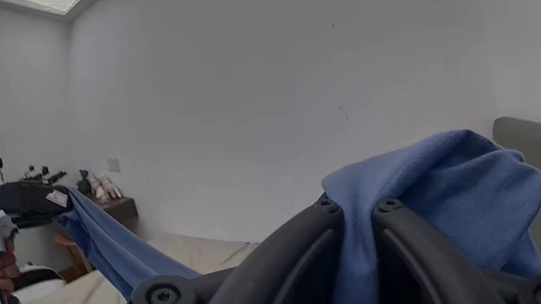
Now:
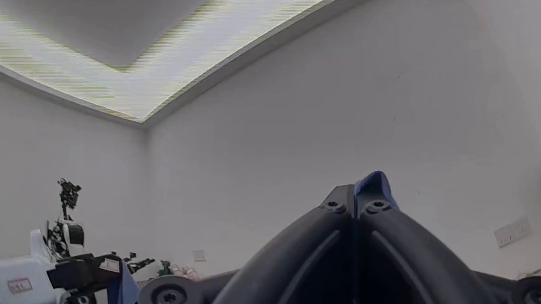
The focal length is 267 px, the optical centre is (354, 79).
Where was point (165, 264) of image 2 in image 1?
[83, 174]
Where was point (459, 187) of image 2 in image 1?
[395, 122]
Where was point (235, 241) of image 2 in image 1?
[147, 151]
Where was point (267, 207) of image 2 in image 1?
[180, 114]
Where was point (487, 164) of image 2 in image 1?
[432, 103]
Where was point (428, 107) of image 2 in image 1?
[377, 21]
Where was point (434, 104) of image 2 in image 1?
[384, 20]
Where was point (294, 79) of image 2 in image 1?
out of view
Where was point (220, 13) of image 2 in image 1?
out of view
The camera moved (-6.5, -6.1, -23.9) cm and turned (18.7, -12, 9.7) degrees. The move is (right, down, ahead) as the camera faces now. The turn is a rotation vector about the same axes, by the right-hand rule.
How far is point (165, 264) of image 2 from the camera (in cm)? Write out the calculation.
Same point in image 1: (83, 174)
Lens distortion: too large to triangulate
Depth by eye ~ 163.8 cm
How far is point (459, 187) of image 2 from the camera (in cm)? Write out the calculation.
Same point in image 1: (395, 122)
Lens distortion: too large to triangulate
Depth by eye ~ 121.1 cm
